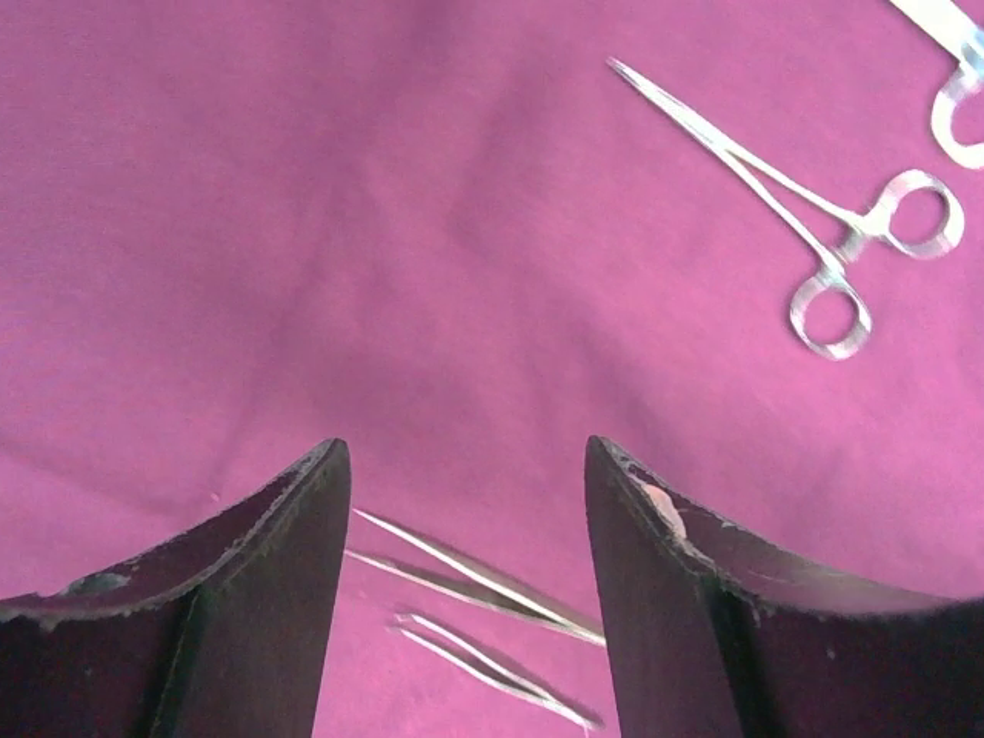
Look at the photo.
Q: How far to the left or right of where the gripper is pointing is the cloth at (220,231)?
A: Looks like 0.08 m left.
Q: How far ahead, along the approach direction, is the cloth at (220,231) from the gripper fingers?
A: 0.09 m from the fingertips.
